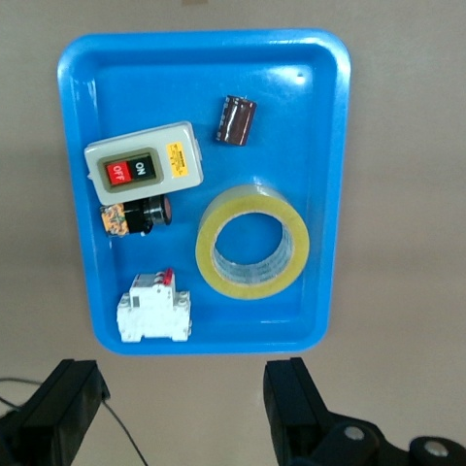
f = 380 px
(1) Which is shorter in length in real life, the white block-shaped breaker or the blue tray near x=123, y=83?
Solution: white block-shaped breaker
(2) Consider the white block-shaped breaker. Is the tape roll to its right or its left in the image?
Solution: right
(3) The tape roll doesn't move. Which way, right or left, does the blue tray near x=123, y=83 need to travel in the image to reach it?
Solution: right
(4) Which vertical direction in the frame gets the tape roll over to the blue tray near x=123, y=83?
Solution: up
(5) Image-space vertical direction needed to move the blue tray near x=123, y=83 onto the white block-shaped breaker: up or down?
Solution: down
